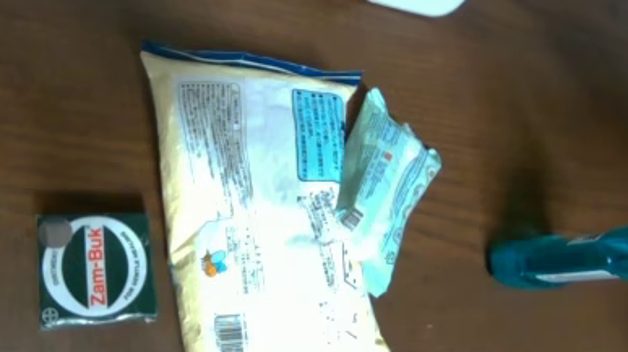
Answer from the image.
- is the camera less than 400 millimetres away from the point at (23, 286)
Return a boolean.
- True
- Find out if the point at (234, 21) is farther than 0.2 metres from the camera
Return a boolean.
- True
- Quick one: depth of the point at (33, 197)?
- 29.9 centimetres
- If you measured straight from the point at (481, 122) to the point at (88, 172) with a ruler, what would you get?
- 31.4 centimetres
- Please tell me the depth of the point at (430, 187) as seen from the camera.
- 42.0 centimetres
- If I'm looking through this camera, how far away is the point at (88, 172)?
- 31.6 centimetres
